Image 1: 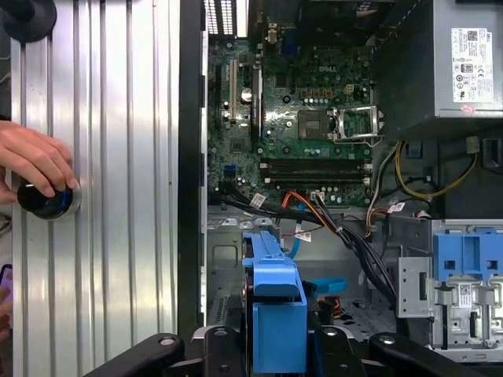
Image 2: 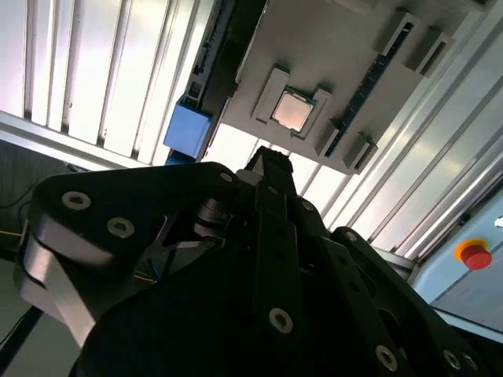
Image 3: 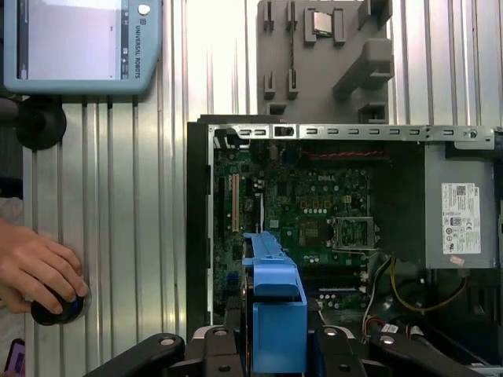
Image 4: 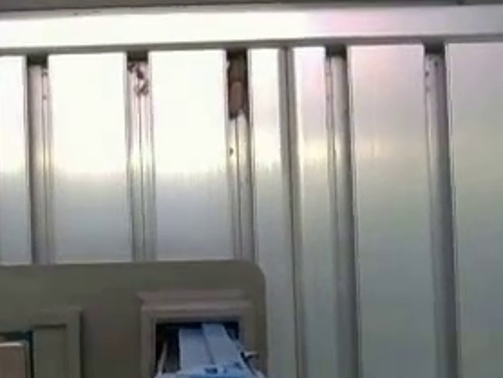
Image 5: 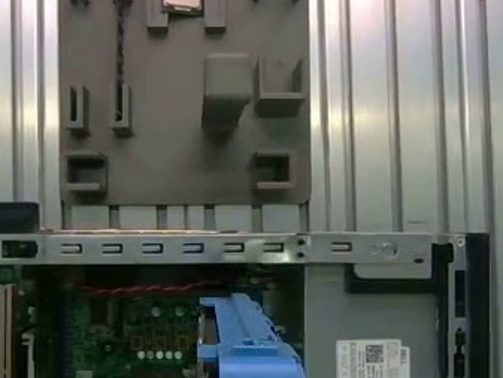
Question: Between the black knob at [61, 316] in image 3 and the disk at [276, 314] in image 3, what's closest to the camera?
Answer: disk

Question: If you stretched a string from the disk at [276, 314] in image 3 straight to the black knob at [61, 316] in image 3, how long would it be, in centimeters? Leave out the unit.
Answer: 43.4

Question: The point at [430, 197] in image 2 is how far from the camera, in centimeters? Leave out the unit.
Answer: 38.0

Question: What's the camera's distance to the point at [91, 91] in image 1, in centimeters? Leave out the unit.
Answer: 46.8

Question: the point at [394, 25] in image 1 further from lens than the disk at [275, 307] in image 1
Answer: Yep.

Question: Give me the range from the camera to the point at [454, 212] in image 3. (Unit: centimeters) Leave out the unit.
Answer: 33.9

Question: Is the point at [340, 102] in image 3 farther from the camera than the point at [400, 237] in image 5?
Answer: Yep.

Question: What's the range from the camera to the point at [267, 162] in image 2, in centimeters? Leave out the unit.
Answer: 15.1

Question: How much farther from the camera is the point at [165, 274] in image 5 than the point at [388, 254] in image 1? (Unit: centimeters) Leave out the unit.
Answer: 7.1

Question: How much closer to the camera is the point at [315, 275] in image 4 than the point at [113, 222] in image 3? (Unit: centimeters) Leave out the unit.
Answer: 20.0

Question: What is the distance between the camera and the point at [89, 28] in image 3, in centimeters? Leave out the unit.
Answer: 46.4

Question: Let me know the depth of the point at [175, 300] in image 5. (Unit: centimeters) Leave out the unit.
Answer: 46.9

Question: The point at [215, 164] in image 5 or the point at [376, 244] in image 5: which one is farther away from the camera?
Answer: point at [215, 164] in image 5

